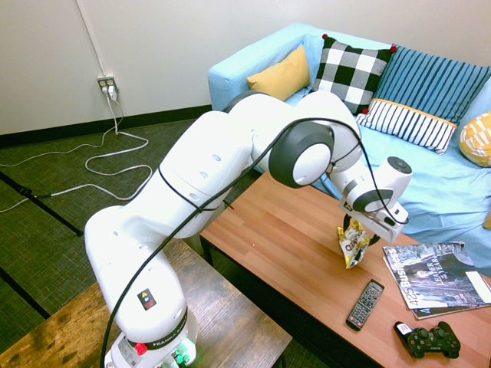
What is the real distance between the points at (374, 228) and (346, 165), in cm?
40.4
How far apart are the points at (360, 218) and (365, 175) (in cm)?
21.4
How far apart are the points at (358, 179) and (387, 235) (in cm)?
24.1
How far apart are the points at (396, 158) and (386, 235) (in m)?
0.246
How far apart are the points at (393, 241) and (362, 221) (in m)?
0.103
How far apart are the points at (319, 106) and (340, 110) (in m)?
0.035
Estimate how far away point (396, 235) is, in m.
0.852
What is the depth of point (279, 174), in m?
0.441
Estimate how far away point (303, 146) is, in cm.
42.1
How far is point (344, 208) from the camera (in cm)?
96.2
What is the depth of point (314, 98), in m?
0.524
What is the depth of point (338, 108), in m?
0.506
